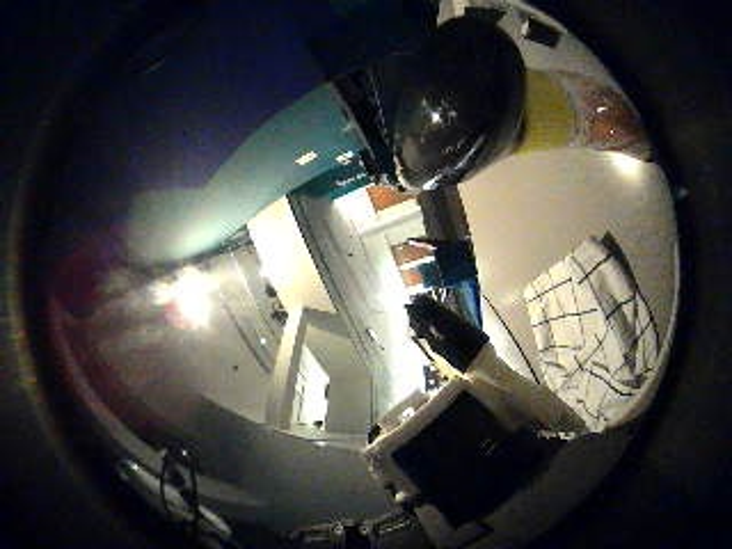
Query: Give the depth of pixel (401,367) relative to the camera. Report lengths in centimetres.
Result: About 541.6 cm
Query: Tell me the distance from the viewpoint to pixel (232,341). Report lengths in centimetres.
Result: About 418.5 cm
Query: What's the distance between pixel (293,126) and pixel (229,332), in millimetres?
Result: About 5472 mm
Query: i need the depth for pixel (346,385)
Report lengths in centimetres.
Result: About 426.0 cm
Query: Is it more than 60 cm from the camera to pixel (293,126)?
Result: Yes
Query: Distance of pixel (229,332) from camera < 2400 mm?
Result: No
